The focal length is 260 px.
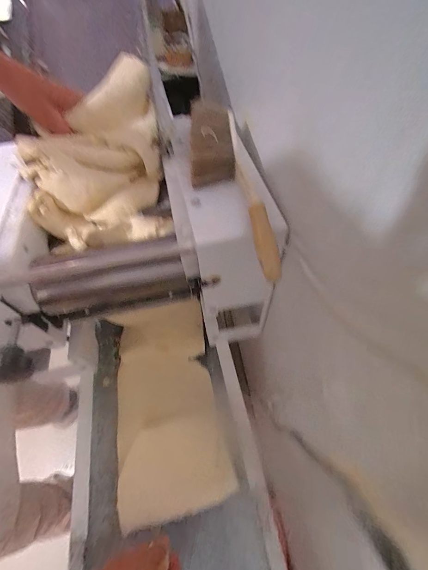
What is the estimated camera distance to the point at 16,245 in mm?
371

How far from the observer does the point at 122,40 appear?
0.646 metres

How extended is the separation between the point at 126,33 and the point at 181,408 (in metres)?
0.900

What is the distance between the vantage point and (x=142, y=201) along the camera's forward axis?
0.481m

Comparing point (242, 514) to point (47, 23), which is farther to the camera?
point (47, 23)

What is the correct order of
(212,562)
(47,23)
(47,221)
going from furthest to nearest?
(47,23) > (212,562) > (47,221)

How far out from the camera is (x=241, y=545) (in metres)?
0.495

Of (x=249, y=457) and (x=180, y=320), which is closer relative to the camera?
(x=249, y=457)

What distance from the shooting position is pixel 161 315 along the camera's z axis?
693 millimetres

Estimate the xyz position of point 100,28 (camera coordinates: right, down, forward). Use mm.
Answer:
(-282, -633, 649)

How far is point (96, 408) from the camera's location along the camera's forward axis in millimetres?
618

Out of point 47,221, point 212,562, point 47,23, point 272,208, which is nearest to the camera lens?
point 272,208

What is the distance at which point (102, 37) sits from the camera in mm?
652

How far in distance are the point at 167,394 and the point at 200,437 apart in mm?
118

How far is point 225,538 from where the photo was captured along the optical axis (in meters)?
0.503

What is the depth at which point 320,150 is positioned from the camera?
0.279 metres

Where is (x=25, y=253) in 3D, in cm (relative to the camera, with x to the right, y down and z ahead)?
(-27.1, -4.5, 37.7)

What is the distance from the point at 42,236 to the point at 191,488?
21.03 inches

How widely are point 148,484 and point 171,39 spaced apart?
1.465 meters

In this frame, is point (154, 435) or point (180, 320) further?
point (180, 320)

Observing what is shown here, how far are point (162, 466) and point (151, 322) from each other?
316mm

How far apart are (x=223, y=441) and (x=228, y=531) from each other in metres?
0.155

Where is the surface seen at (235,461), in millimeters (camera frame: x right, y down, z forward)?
(42, 356, 530)
